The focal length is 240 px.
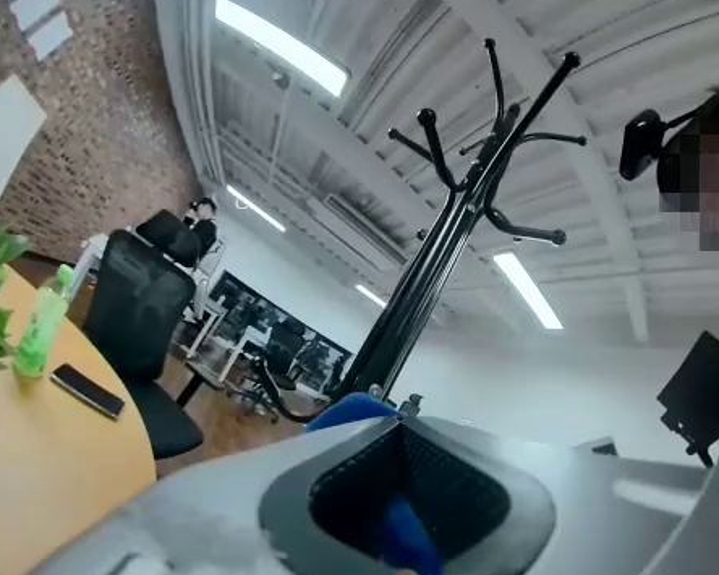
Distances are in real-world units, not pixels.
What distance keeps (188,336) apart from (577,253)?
5896 mm

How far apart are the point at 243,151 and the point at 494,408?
5351 mm

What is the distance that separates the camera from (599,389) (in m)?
1.87

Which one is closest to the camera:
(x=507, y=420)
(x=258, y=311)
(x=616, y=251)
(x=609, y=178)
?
(x=609, y=178)

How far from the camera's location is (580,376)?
2.16 metres

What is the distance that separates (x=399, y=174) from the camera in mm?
2480

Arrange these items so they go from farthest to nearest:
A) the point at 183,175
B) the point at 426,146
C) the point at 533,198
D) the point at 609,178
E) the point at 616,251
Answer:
1. the point at 183,175
2. the point at 426,146
3. the point at 533,198
4. the point at 616,251
5. the point at 609,178

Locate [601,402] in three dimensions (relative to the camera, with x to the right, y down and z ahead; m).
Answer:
(2.688, 1.309, 1.780)

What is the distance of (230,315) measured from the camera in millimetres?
4973

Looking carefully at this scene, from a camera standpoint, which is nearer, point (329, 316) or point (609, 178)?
point (609, 178)

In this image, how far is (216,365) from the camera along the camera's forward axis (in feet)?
12.36

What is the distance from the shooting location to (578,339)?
7.884 ft

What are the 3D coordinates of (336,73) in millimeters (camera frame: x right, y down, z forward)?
(-178, -1270, 1201)

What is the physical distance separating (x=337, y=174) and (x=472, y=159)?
176.3 centimetres

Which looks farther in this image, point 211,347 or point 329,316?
point 329,316

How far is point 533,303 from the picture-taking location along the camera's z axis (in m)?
1.97

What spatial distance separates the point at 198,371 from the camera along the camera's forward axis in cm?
100.9

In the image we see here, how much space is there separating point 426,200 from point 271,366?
8.972ft

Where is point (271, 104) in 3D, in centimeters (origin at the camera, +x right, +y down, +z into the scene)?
(-93.3, -183.2, 211.6)

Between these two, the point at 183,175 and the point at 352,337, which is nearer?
the point at 183,175

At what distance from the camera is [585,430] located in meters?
1.79

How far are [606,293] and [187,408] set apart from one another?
176.90 inches

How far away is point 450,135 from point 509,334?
3.16 m
